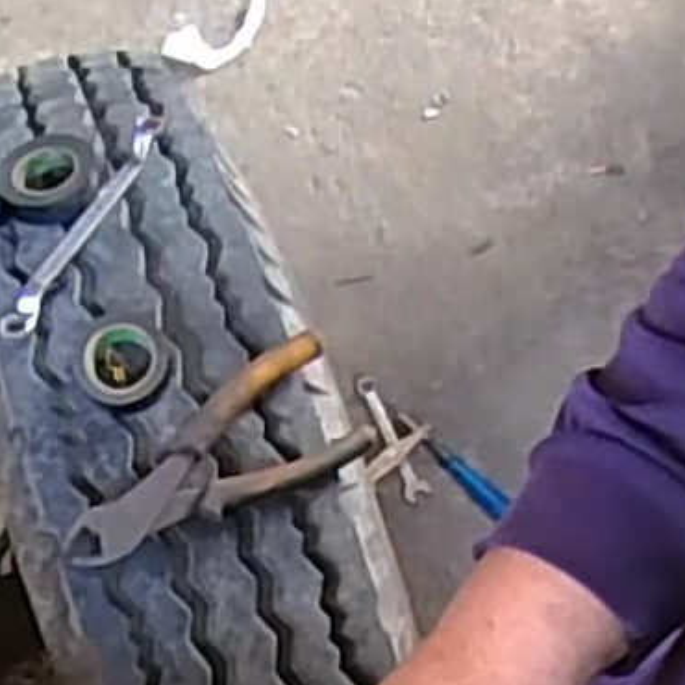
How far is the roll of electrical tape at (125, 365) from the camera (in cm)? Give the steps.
Opposite edges: (81, 365), (170, 365)
True size ~ 4.7 cm
Apparent size = 170 - 81 = 89 px
Focal length ~ 1320 px
Depth = focal length * true size / apparent size = 1320 * 4.7 / 89 = 69.7 cm
